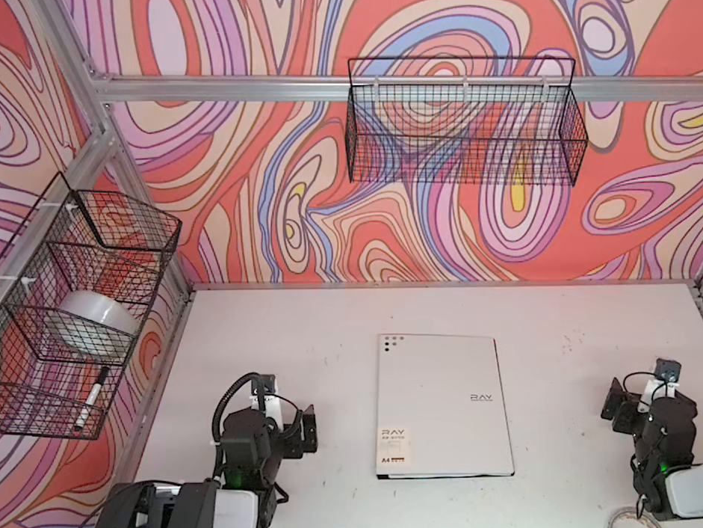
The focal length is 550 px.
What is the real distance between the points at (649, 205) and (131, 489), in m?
1.060
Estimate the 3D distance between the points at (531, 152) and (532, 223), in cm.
16.8
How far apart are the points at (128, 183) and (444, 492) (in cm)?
81.7
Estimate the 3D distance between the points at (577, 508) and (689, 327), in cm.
52.2
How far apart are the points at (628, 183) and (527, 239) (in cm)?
23.0
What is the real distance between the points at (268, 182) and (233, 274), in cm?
26.9
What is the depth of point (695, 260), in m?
1.253
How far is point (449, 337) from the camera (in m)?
1.124
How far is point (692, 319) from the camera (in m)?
1.204
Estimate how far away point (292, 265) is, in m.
1.236
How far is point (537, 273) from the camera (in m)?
1.266
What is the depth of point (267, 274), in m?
1.257
